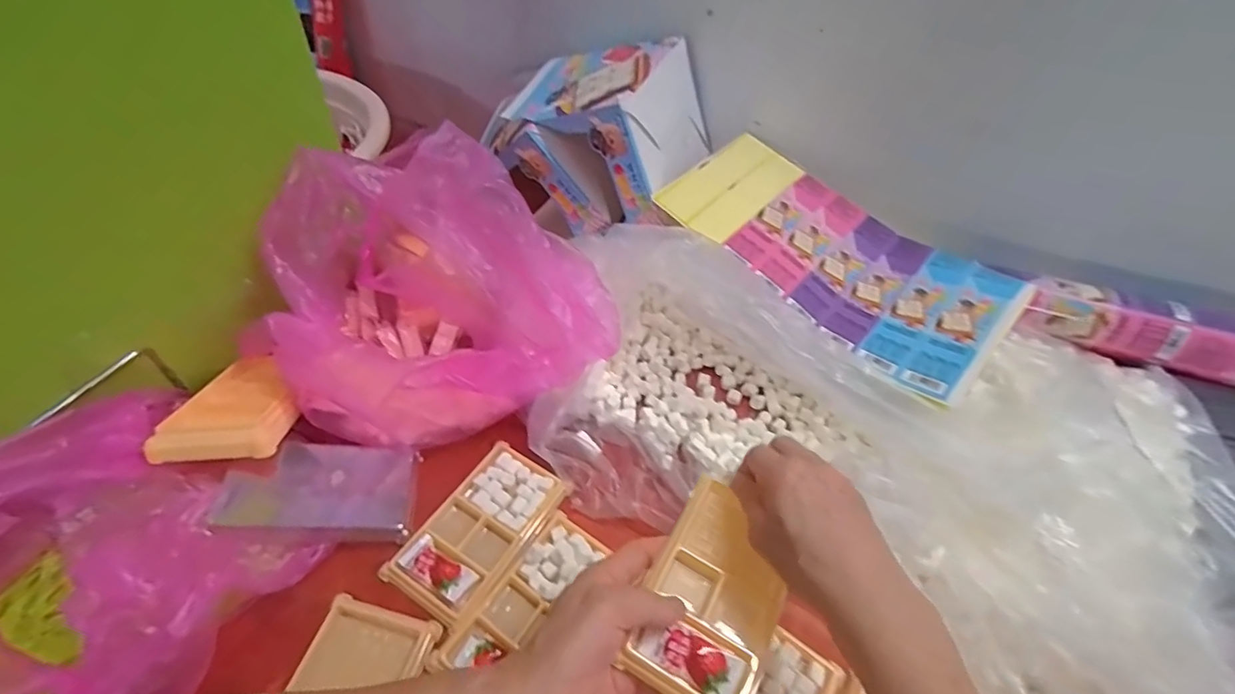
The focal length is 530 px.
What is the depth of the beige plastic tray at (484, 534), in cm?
42.1
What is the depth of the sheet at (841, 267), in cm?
53.0
